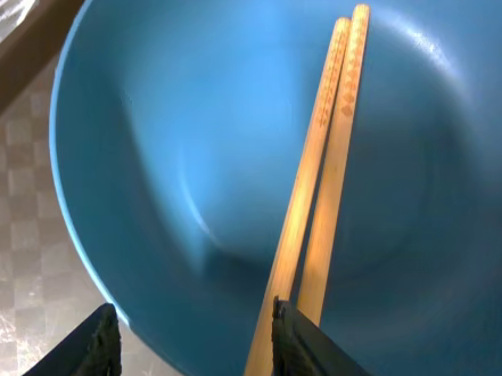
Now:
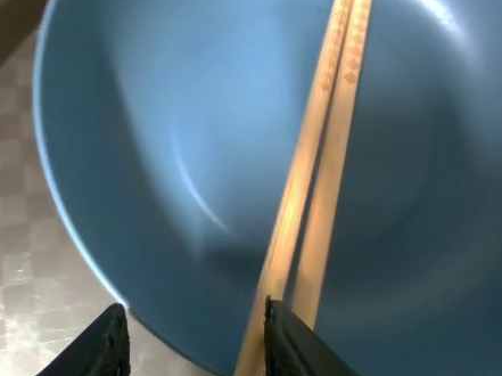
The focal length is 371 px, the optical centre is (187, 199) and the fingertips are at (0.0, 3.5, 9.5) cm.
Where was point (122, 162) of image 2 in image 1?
[129, 189]
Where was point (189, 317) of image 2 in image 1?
[193, 340]
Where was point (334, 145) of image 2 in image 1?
[332, 174]
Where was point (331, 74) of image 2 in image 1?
[328, 109]
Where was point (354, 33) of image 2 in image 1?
[350, 68]
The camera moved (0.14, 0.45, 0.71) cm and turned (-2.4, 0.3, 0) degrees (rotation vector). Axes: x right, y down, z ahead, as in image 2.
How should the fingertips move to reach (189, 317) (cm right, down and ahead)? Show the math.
Same point in image 1: (193, 340)
Lens distortion: small
Corrected for the turn = (193, 340) rotated by (2.4, -0.3, 0) degrees = (191, 322)
Parallax in y = 322 - 317 = 5 px, too small to triangulate
Estimated depth ≈ 11.7 cm
Right of the camera = (x - centre x) · depth / focal length = (189 - 187) · 11.7 / 371 = 0.1 cm
Down from the camera = (y - centre y) · depth / focal length = (317 - 199) · 11.7 / 371 = 3.7 cm
Offset = (right, down, depth) - fingertips = (0.1, 3.7, 11.7) - (0.0, 3.5, 9.5) = (0.1, 0.2, 2.2) cm
If I closed now, would that point be between the fingertips? no
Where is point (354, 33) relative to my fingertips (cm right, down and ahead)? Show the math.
Same point in image 1: (350, 68)
Lens distortion: small
Corrected for the turn = (350, 68) rotated by (2.4, -0.3, 0) degrees = (350, 51)
Parallax in y = 51 - 33 = 18 px
Pixels from centre = 51 - 199 = -148 px
Depth = (focal length · move down - pixels from centre · move ahead) / parallax = (371 · 0.45 - (-148) · 0.71) / 18 = (166.95 - (-105.08)) / 18 = 272.03 / 18 = 15.1 cm
Right of the camera = (x - centre x) · depth / focal length = (354 - 187) · 15.1 / 371 = 6.8 cm
Down from the camera = (y - centre y) · depth / focal length = (33 - 199) · 15.1 / 371 = -6.8 cm
Offset = (right, down, depth) - fingertips = (6.8, -6.8, 15.1) - (0.0, 3.5, 9.5) = (6.8, -10.3, 5.6) cm
If I closed now, would that point be between the fingertips? no
